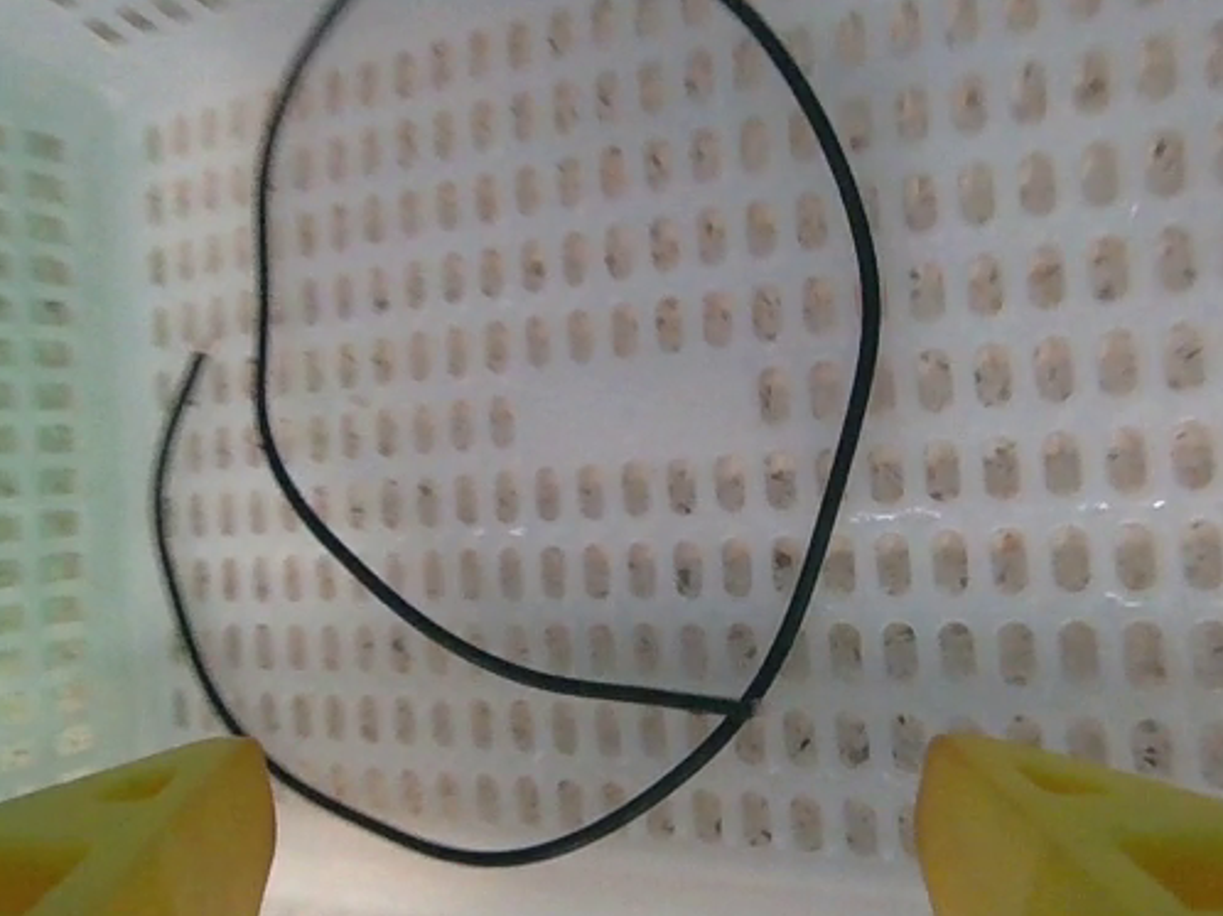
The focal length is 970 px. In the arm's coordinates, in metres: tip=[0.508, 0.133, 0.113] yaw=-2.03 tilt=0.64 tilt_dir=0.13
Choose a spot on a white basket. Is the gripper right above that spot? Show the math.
White basket: pixel (1079, 45)
Where the gripper would land: (779, 644)
Error right in the picture ≈ 0.053 m
Error up in the picture ≈ 0.100 m
Picture right, in the arm's axes = (cos(yaw), sin(yaw)) = (cos(-2.03), sin(-2.03)) = (-0.443, -0.896)
Picture up, in the arm's axes = (-sin(yaw), cos(yaw)) = (0.896, -0.443)
Move = error right × picture right + error up × picture up = 0.053 × (-0.443, -0.896) + 0.100 × (0.896, -0.443) = (0.066, -0.092) m
New position = tip + move = (0.508, 0.133) + (0.066, -0.092) = (0.574, 0.041) m
Distance to move = √(0.066² + (-0.092)²) = 0.113 m
Lined up (within 0.02 m)? 0.113 ≥ 0.02, so no
